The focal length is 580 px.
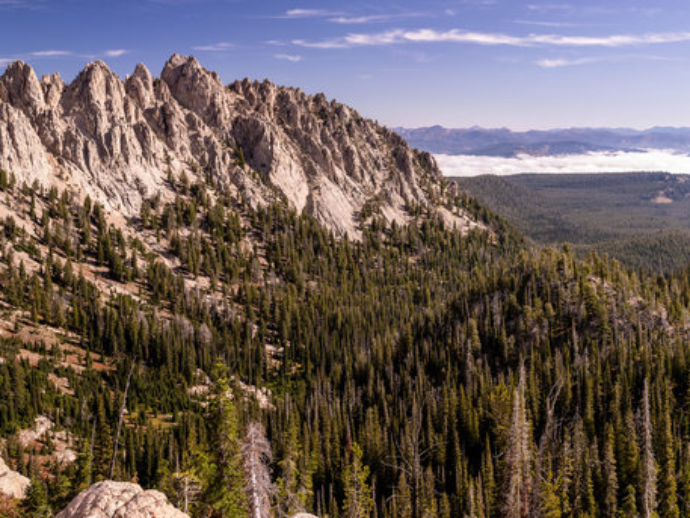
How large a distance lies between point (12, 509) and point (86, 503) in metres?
14.1

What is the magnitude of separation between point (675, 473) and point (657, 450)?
3.42 m

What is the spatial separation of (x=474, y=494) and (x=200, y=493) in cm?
4690

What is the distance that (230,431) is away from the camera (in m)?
33.6

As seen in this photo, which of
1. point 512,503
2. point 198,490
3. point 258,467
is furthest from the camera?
point 512,503

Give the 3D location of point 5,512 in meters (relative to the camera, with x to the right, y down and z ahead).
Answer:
(-15.69, 11.79, 27.86)

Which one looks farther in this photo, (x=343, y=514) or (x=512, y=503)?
(x=343, y=514)

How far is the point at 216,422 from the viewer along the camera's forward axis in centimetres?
3423

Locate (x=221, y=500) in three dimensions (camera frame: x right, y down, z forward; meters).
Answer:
(-7.33, 14.53, 35.24)

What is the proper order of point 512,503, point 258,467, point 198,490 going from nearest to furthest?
point 258,467
point 198,490
point 512,503

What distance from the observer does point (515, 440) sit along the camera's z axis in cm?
5125

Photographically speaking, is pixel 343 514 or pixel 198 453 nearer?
pixel 198 453

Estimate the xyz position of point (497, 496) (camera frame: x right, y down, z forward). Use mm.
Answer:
(20120, 31014, 74417)

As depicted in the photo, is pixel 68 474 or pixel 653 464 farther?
pixel 653 464

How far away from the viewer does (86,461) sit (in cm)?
4987

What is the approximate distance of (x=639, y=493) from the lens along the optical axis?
70.8m

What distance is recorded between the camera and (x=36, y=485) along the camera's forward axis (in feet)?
106

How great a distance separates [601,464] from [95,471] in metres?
60.7

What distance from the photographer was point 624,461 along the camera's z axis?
7642 centimetres

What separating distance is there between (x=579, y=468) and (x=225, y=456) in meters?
56.1

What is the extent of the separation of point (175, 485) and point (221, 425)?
30.1m

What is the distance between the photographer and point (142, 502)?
1807 cm

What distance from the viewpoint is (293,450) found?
256ft
